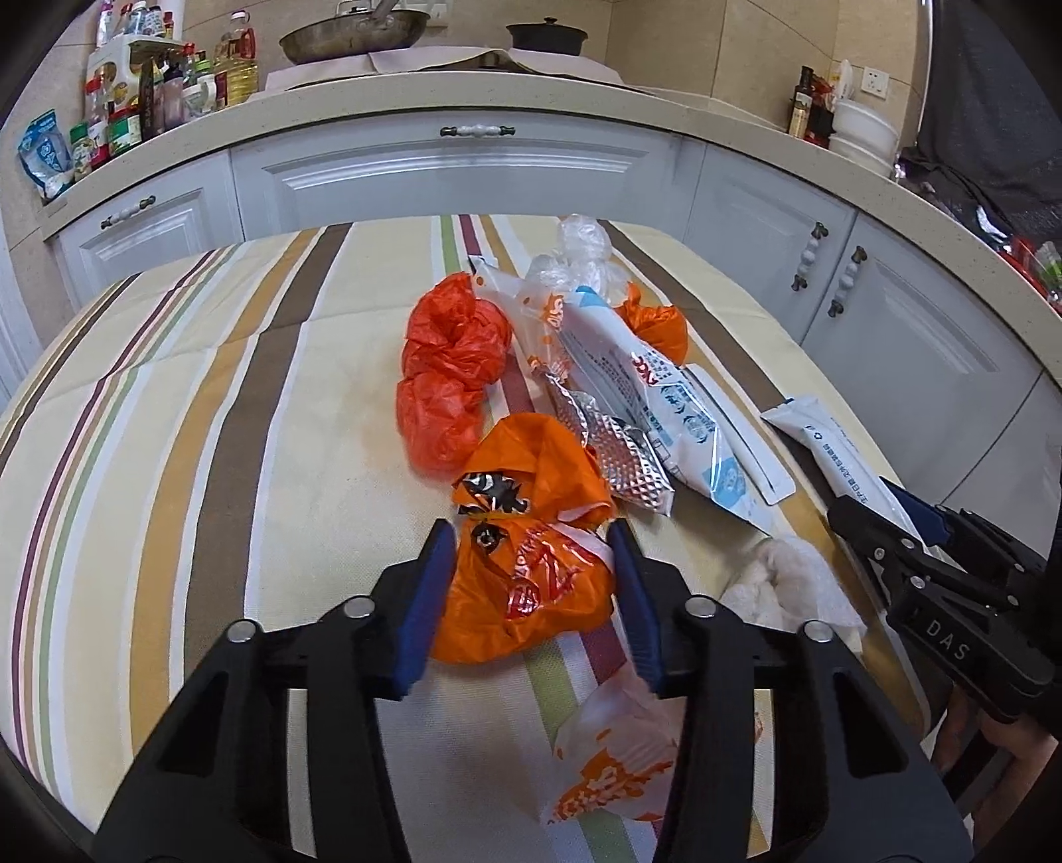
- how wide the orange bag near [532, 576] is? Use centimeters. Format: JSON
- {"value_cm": 4.2}
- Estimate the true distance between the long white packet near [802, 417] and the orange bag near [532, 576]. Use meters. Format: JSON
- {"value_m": 0.176}
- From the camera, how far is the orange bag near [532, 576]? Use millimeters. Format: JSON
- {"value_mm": 103}
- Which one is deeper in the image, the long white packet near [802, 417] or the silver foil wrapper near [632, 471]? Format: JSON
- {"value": "long white packet"}
